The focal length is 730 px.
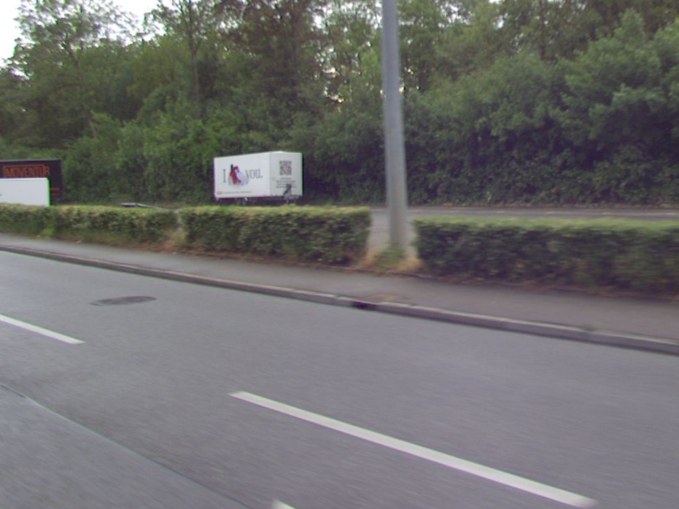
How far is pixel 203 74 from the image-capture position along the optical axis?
54295 mm

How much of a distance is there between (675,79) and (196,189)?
3084 centimetres

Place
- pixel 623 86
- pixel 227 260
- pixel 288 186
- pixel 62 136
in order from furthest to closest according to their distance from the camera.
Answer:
pixel 62 136 → pixel 288 186 → pixel 623 86 → pixel 227 260

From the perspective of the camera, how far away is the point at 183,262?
1528 cm

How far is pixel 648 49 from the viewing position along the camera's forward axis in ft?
88.2

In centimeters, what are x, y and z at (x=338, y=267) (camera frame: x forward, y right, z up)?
(1226, 1, -19)

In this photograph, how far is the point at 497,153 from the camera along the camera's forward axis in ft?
99.5

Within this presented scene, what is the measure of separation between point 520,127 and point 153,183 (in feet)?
95.1

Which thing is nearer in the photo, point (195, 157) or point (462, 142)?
point (462, 142)

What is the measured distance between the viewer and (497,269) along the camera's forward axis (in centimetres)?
962

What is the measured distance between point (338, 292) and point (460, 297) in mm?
1879

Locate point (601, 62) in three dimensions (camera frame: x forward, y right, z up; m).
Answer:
(24.49, 9.30, 6.62)

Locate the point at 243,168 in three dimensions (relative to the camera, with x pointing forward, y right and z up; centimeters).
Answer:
(4253, -536, 480)

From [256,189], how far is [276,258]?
27935 millimetres

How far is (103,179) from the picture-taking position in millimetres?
60290

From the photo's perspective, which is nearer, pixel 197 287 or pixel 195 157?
pixel 197 287

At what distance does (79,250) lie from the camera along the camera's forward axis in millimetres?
19349

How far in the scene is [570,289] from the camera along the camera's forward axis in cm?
871

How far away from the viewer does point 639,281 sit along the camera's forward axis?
26.8 feet

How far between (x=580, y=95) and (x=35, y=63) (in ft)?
165

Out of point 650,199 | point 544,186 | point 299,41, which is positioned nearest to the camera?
point 650,199

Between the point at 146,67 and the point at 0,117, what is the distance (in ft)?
97.0

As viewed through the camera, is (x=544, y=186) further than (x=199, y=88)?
No
